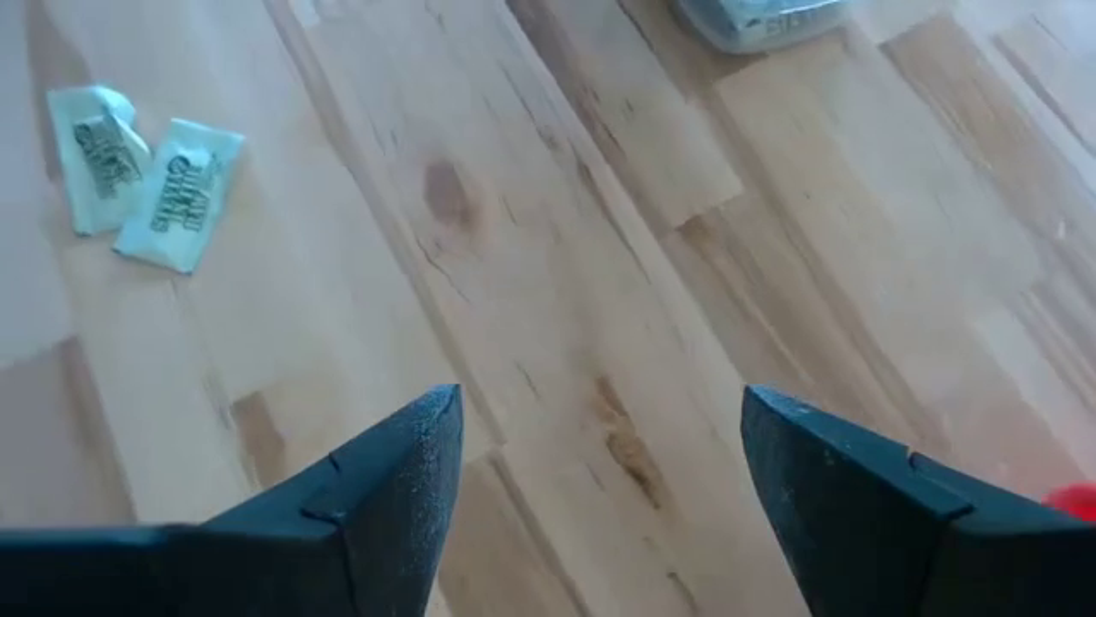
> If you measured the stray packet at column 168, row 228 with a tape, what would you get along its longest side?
63 millimetres
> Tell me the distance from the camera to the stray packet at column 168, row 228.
233 millimetres
